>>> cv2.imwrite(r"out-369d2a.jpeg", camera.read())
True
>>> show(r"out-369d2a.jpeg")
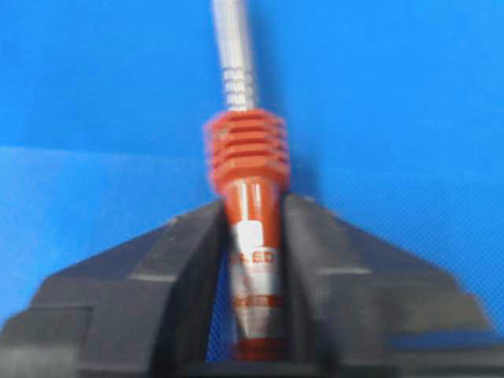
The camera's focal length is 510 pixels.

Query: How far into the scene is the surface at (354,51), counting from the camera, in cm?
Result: about 16.0 cm
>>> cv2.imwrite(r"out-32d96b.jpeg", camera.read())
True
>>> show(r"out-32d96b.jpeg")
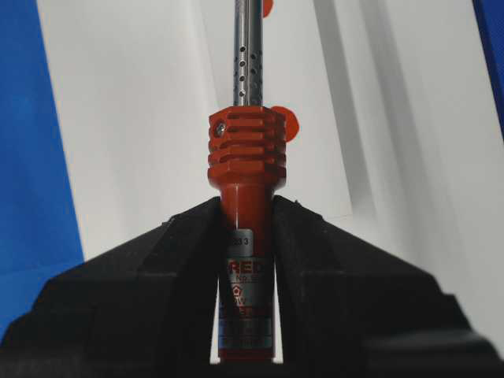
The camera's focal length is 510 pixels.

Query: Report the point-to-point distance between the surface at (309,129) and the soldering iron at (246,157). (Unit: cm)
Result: about 10.5 cm
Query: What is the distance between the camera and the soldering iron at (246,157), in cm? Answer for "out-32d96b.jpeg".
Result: about 14.9 cm
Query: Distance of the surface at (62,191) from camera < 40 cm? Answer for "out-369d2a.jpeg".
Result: yes
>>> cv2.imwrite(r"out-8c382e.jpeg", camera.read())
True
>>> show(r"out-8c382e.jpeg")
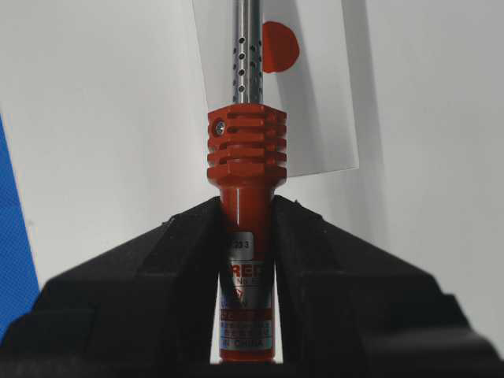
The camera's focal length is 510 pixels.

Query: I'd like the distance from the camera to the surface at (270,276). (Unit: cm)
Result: about 14.7 cm
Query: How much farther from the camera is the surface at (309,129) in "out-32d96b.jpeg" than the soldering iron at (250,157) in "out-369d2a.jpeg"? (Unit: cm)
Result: 10.0 cm
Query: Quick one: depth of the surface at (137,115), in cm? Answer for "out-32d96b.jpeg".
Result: about 27.0 cm
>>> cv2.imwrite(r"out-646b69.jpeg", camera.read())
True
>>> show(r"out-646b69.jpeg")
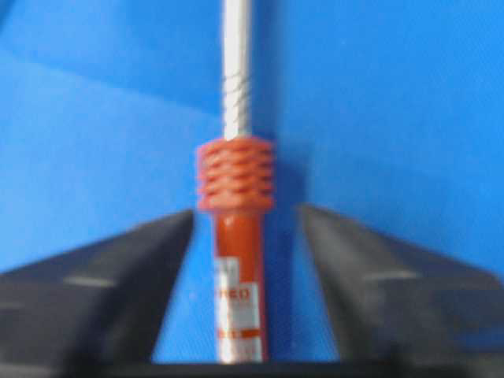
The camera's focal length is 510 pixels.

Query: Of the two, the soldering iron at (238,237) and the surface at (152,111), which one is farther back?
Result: the surface at (152,111)
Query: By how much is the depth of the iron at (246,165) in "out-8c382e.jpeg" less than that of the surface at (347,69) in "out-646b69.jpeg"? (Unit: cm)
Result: 3.1 cm
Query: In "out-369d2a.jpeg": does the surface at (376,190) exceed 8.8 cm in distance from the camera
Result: yes
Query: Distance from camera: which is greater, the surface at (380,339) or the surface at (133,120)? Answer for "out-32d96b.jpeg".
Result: the surface at (133,120)
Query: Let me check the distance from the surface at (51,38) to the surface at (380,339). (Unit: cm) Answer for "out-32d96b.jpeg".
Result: about 26.3 cm
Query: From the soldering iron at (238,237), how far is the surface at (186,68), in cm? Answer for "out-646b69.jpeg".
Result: about 6.9 cm
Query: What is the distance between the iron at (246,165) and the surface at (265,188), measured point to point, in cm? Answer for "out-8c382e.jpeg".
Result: about 0.9 cm
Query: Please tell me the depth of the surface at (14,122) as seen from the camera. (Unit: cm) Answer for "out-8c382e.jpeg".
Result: about 21.1 cm
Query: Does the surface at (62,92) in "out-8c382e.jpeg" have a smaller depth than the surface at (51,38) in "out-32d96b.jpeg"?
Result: yes
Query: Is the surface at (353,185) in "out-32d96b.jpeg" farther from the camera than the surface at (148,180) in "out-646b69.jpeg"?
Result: yes
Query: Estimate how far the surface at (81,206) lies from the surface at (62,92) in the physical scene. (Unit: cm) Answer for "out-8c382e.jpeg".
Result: about 4.8 cm
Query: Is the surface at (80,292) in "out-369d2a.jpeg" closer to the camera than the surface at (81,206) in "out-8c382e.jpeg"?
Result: yes
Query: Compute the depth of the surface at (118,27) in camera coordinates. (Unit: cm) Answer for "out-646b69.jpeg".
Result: about 19.5 cm
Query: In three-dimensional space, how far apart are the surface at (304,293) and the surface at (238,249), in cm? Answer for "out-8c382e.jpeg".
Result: about 6.8 cm
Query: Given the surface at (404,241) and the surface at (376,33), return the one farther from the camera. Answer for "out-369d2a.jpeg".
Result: the surface at (376,33)
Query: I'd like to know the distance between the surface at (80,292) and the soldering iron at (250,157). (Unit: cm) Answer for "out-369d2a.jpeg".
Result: about 7.9 cm
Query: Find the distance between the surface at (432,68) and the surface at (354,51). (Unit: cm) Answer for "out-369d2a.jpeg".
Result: about 2.4 cm
